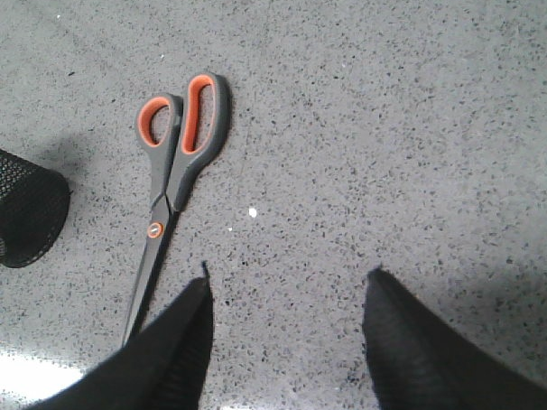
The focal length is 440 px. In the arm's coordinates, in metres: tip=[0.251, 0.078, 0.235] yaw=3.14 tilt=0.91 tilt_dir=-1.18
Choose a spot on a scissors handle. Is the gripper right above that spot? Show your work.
Scissors handle: at (191, 157)
Where the gripper would land: (405, 348)
Error right in the image ≈ -0.121 m
Error up in the image ≈ 0.129 m
Image right, in the arm's axes = (cos(yaw), sin(yaw)) = (cos(3.14), sin(3.14)) = (-1.000, 0.002)
Image up, in the arm's axes = (-sin(yaw), cos(yaw)) = (-0.002, -1.000)
Move = error right × image right + error up × image up = -0.121 × (-1.000, 0.002) + 0.129 × (-0.002, -1.000) = (0.121, -0.129) m
Target = tip + move = (0.251, 0.078) + (0.121, -0.129) = (0.372, -0.051) m
Length of the move = √(0.121² + (-0.129)²) = 0.177 m
Lined up (within 0.02 m)? 0.177 ≥ 0.02, so no
